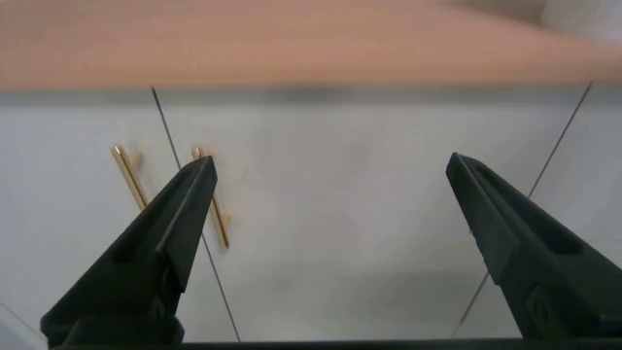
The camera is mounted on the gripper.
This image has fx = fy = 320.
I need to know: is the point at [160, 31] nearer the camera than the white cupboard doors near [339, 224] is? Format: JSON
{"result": true}
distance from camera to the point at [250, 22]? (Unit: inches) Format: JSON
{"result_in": 10.6}
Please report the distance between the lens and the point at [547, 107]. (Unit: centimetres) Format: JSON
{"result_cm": 30.9}
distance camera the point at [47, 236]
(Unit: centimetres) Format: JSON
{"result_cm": 47.1}
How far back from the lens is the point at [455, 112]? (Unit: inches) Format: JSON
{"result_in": 12.4}
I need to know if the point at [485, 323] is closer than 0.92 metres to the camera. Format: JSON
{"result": true}
